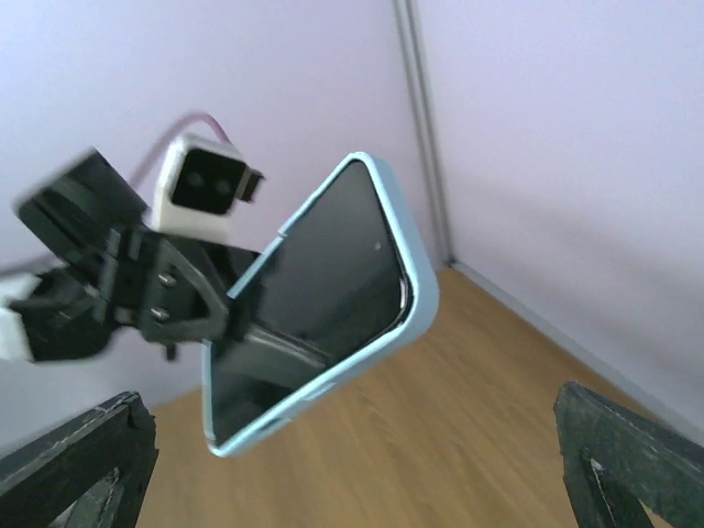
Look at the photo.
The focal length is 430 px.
> Is the light blue case near x=407, y=237 on the left or right of the gripper as seen in the photo?
right
> In the hand cam, gripper up or down to aim squarely at the light blue case near x=407, y=237?
up
> From where this photo was taken, how far away is the light blue case near x=407, y=237?
~13.1 centimetres
